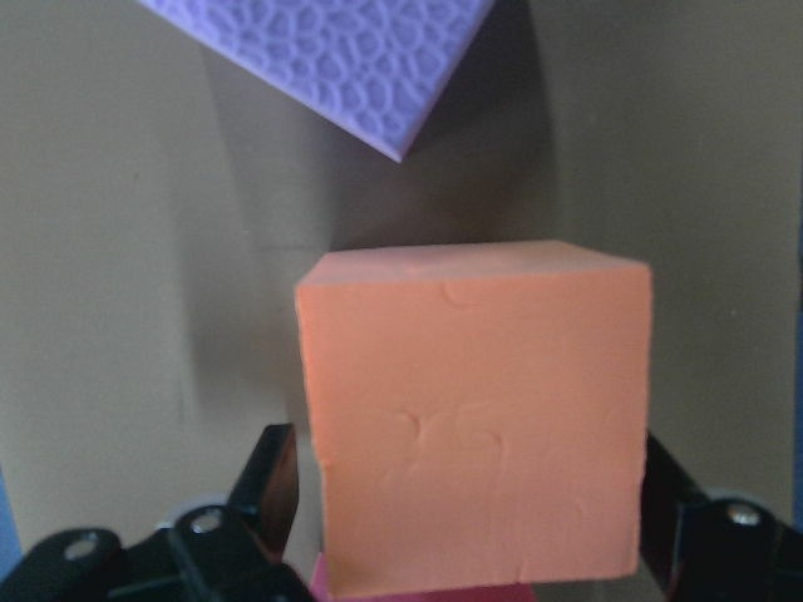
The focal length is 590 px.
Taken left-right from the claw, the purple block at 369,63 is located 1.7cm to the left.
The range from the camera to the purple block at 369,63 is 9.6cm.
